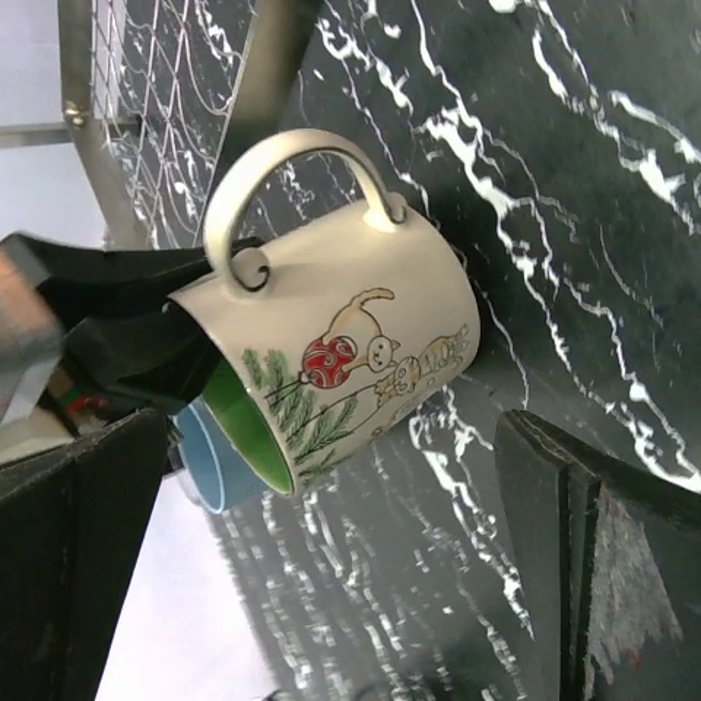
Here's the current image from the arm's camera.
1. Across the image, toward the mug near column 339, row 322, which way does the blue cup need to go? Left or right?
right
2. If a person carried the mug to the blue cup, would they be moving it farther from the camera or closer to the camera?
farther
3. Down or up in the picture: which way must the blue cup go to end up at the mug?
up
